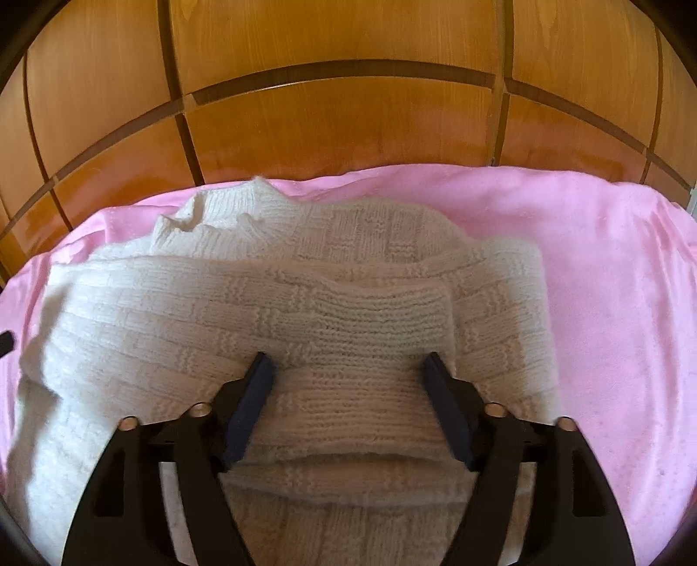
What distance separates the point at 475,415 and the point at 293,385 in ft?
0.233

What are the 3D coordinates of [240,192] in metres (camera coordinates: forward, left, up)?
(0.220, 0.099, 0.087)

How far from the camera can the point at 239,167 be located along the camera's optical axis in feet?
0.963

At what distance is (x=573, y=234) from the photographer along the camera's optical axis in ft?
0.609

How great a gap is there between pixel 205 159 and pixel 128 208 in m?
0.139

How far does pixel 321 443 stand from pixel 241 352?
2.20 inches

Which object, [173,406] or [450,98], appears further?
[450,98]

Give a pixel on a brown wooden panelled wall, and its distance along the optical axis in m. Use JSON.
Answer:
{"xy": [348, 109], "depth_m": 0.246}

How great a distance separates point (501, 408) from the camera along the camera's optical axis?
0.070m

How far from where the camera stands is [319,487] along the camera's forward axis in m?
0.077

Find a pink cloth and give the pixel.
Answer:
(610, 278)

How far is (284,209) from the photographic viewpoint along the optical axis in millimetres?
199

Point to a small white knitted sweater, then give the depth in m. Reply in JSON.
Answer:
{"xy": [279, 313], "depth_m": 0.120}

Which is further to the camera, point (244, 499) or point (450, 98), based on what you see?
point (450, 98)

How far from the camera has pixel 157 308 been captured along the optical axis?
123 mm

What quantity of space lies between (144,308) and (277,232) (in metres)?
0.105

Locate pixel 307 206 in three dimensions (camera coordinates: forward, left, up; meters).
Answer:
(0.199, 0.032, 0.063)

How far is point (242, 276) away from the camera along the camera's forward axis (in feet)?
0.426

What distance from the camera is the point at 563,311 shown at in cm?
13.8

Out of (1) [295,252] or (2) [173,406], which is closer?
(2) [173,406]
